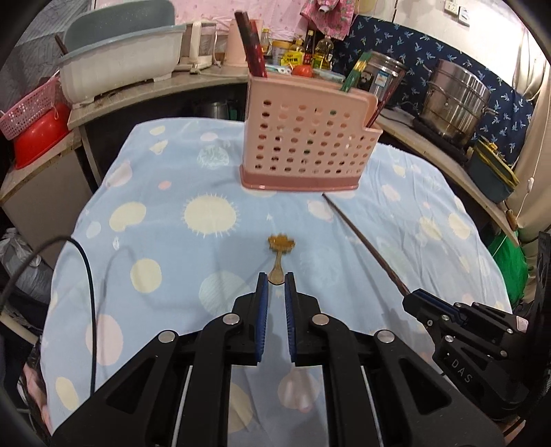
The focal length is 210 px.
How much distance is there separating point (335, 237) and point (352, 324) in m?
0.106

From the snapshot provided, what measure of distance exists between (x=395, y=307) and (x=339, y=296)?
70mm

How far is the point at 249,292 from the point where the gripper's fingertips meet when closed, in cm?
6.6

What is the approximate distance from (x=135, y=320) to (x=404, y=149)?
0.771 m

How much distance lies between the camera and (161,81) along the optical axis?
46.4cm

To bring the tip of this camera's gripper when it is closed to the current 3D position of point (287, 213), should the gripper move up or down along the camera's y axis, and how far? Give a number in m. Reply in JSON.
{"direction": "up", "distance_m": 0.047}

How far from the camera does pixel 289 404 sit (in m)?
0.122

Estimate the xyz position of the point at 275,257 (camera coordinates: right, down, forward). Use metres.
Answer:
(-0.001, 0.035, 0.216)

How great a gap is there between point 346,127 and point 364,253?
0.154 metres

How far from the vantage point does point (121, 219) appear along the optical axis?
20.5 centimetres

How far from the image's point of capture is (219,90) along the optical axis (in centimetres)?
69.7

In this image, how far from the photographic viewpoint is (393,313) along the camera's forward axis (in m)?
0.187

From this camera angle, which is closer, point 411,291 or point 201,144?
point 411,291

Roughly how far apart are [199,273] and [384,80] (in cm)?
102.5

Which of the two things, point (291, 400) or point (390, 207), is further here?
point (390, 207)

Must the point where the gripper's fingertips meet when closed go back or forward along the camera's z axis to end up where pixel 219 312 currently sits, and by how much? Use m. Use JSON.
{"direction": "forward", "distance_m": 0.037}

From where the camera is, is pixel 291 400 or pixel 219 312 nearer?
pixel 291 400

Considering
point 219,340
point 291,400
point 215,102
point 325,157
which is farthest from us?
point 215,102

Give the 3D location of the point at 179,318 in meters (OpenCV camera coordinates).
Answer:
(-0.082, 0.081, 0.155)

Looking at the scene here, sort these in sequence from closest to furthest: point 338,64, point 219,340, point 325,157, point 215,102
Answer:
1. point 219,340
2. point 325,157
3. point 215,102
4. point 338,64

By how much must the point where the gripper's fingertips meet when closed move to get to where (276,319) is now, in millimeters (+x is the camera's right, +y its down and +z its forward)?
(1, 49, 41)

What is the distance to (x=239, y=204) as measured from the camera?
0.839ft

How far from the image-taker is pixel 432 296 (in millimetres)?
142

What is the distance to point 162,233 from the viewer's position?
0.676 feet

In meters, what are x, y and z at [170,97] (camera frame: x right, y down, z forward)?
(-0.370, -0.442, 0.582)

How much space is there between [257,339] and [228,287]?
0.121 metres

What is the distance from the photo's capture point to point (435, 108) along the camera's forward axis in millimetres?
549
